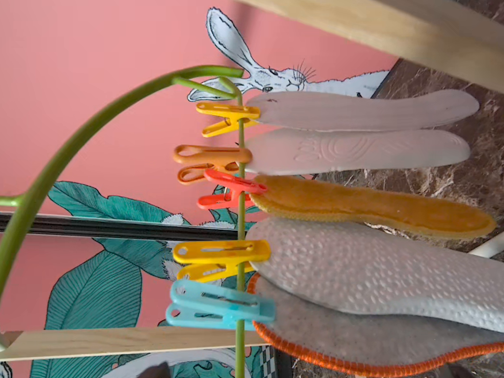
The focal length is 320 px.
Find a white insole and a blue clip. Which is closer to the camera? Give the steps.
White insole: pixel (348, 266), depth: about 20.9 cm
Blue clip: pixel (206, 304), depth: about 16.2 cm
Compare the depths: 16.2 < 20.9
Answer: blue clip
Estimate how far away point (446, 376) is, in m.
0.088
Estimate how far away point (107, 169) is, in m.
0.691
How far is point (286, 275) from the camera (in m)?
0.193
